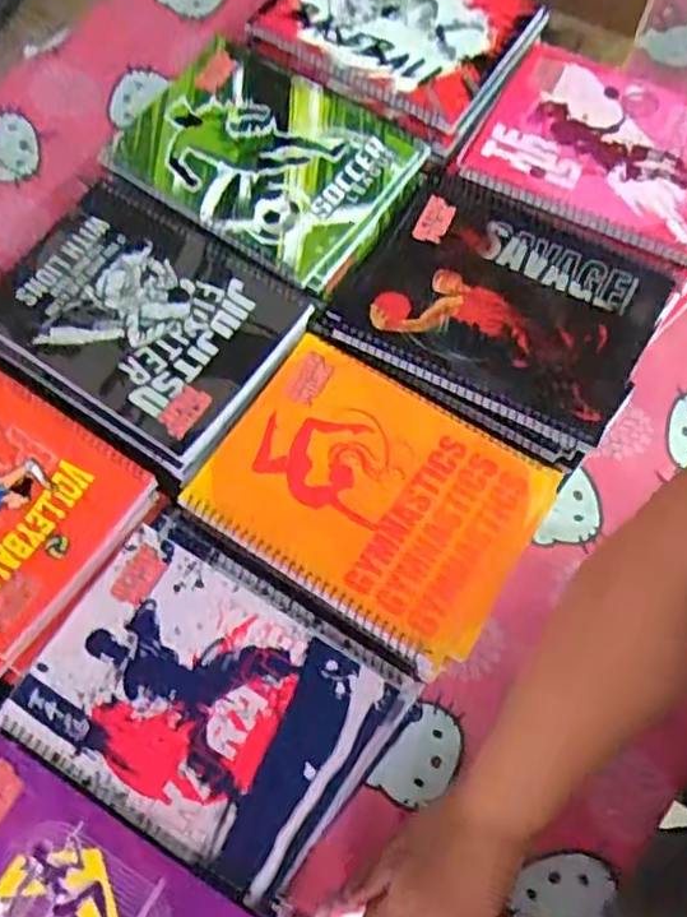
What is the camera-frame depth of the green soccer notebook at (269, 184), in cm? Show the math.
Opposite edges: (156, 93), (380, 235)
True size parallel to the image plane ≈ 20.1 cm
Size in pixels = √((380 − 156)² + (235 − 93)²) = 265 px
Focal length ≈ 760 px
Depth = focal length × true size ÷ size in pixels = 760 × 20.1 ÷ 265 = 57.6 cm
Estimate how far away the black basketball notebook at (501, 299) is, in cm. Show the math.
Opposite edges: (350, 269), (621, 405)
True size parallel to the image plane ≈ 21.7 cm
Size in pixels = √((621 − 350)² + (405 − 269)²) = 303 px
Depth = focal length × true size ÷ size in pixels = 760 × 21.7 ÷ 303 = 54.4 cm
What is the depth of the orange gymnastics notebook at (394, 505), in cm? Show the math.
Opposite edges: (248, 408), (503, 588)
True size parallel to the image plane ≈ 20.7 cm
Size in pixels = √((503 − 248)² + (588 − 408)²) = 312 px
Depth = focal length × true size ÷ size in pixels = 760 × 20.7 ÷ 312 = 50.4 cm
